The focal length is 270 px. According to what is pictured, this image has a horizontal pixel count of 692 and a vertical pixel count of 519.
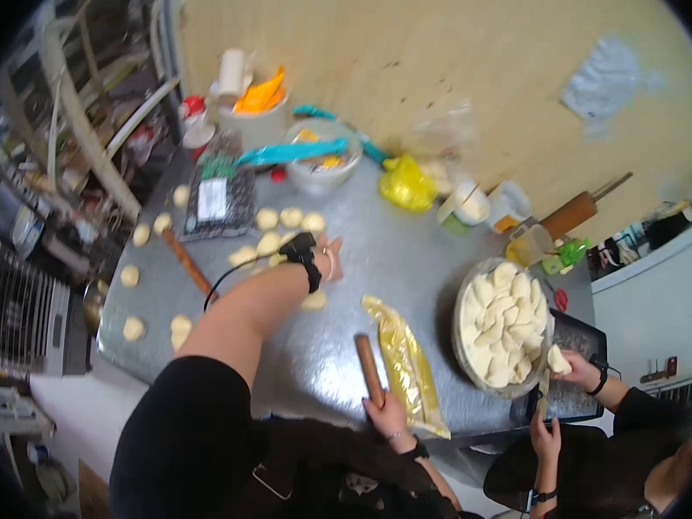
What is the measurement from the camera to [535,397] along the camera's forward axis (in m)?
0.575

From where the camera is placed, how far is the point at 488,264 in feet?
2.035

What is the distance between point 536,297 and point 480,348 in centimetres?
21.1

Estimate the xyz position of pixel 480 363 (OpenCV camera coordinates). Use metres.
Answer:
(0.350, 0.273, 0.600)

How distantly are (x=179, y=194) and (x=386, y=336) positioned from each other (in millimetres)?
639

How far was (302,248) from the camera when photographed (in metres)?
0.438

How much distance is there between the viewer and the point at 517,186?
2.546 feet

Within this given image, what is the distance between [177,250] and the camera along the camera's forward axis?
55.5cm

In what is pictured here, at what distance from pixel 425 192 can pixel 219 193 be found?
1.778 ft

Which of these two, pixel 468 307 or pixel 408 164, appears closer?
pixel 468 307

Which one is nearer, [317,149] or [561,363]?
[561,363]

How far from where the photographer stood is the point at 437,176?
2.564ft

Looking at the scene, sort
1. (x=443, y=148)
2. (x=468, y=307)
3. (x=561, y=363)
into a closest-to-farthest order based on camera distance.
(x=561, y=363)
(x=468, y=307)
(x=443, y=148)

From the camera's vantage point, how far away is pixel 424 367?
0.555 meters

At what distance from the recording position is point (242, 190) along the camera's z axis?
23.33 inches

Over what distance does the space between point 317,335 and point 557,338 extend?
864 millimetres

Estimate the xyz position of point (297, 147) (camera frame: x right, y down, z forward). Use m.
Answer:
(-0.123, -0.277, 0.615)

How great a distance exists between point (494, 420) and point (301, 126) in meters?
1.001

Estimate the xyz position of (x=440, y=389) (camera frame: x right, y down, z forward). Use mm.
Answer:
(233, 324, 579)

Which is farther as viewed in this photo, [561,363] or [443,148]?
[443,148]

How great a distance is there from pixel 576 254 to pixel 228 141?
43.26 inches

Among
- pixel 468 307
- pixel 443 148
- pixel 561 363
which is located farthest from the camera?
pixel 443 148

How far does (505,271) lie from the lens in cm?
62.7
